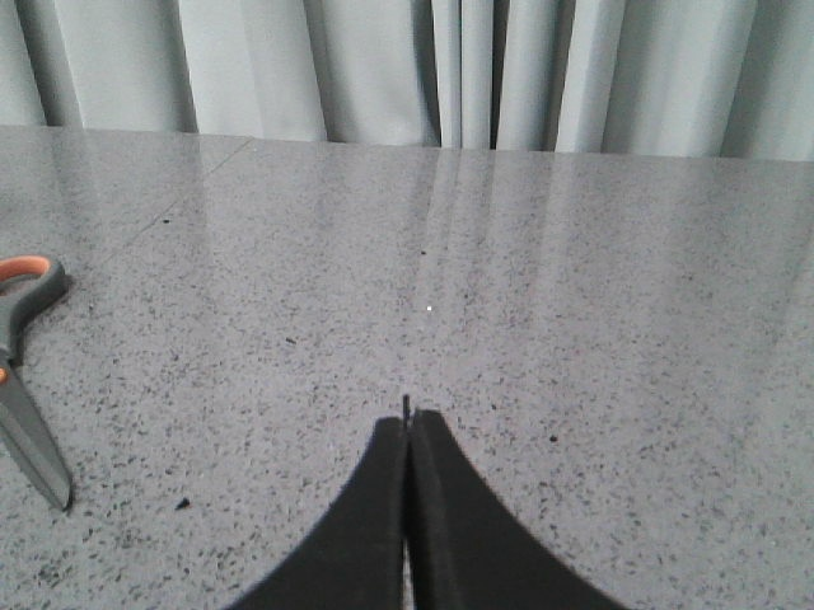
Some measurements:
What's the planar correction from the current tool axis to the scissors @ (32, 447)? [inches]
Move 5.1 inches left and 2.2 inches down.
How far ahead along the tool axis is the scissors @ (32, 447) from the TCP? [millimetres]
88 millimetres ahead.
